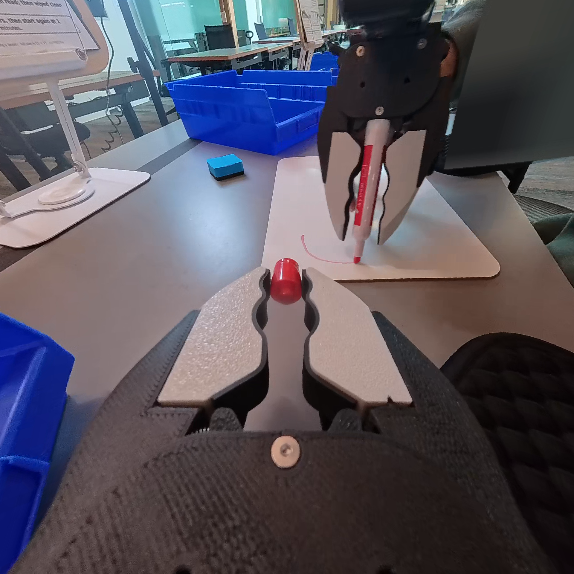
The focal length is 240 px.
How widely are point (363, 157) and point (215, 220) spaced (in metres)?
0.195

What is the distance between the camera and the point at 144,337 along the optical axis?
199 mm

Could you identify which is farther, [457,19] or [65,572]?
[457,19]

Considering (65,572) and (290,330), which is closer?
(65,572)

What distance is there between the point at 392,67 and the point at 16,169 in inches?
85.75

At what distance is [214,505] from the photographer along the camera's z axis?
43 millimetres

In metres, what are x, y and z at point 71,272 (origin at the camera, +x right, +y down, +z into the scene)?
(-0.233, -0.016, 0.261)

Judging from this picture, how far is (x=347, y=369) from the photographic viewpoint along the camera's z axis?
72mm

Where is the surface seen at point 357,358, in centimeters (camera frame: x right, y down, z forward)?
(2.2, 2.2, 7.5)

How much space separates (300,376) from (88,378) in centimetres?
15.6

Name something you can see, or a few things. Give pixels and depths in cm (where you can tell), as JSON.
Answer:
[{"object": "blue bin", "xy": [248, 111], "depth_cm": 43.1}, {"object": "blue eraser", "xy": [225, 166], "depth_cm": 39.3}, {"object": "dark monitor", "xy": [512, 77]}, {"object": "red marker cap", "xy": [285, 284], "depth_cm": 12.8}, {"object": "white whiteboard", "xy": [435, 248], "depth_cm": 25.2}]

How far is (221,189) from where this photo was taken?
0.378m

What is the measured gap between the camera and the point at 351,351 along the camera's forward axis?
78mm

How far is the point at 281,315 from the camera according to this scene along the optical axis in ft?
0.679

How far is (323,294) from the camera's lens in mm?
104

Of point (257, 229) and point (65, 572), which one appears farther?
point (257, 229)

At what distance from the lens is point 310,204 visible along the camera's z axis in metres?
0.330

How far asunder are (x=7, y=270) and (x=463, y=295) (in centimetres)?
46.8
